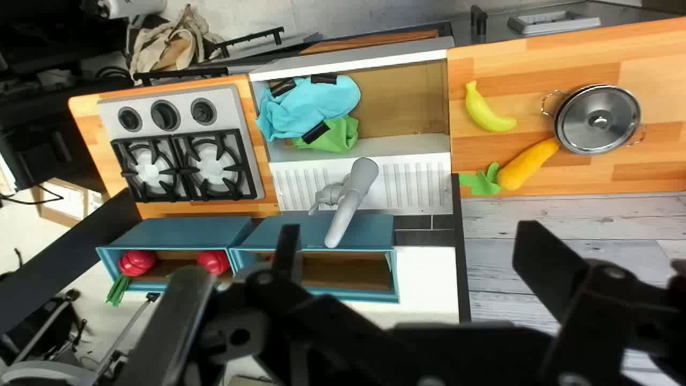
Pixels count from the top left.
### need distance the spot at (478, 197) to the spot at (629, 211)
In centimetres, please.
20.9 cm

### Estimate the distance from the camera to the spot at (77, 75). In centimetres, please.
157.1 cm

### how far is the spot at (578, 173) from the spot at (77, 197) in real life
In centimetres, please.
132.7 cm

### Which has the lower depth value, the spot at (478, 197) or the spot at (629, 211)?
The spot at (629, 211)

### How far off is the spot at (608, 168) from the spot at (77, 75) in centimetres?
180.8 cm

